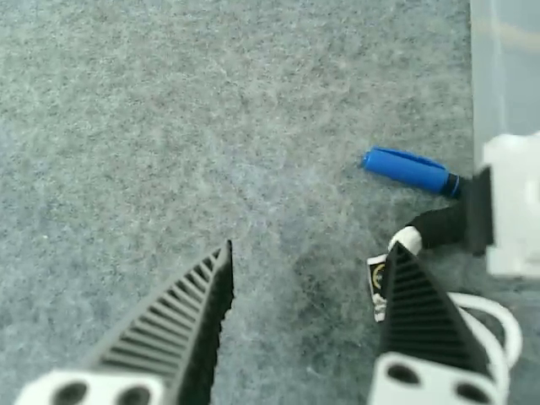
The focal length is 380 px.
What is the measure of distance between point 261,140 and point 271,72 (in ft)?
0.144

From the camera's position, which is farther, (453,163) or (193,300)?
(453,163)

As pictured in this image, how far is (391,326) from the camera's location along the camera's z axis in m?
0.096

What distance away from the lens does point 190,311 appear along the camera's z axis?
0.097 meters

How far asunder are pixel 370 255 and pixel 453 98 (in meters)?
0.093

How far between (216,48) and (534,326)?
210 mm

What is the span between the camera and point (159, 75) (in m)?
0.221

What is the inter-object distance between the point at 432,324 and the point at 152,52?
0.210 metres

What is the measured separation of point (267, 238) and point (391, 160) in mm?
69

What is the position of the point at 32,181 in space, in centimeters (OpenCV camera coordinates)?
(-12.5, -1.2, 20.3)

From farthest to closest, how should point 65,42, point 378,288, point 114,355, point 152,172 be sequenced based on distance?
point 65,42, point 152,172, point 378,288, point 114,355

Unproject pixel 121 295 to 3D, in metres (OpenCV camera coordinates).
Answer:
(-0.068, 0.042, 0.177)

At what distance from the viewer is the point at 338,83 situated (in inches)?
8.10

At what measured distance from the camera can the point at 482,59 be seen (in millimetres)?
200

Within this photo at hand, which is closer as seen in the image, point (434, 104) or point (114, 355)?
point (114, 355)

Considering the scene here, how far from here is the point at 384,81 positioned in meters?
0.203

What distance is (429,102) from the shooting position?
195mm

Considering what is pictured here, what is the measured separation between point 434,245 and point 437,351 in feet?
0.278

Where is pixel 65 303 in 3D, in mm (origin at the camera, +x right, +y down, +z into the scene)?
(-95, 46, 178)

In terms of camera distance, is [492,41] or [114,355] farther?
[492,41]

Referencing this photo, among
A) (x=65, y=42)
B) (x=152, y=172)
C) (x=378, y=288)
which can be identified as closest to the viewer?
(x=378, y=288)

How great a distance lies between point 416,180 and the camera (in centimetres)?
17.8

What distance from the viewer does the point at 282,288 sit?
0.171m
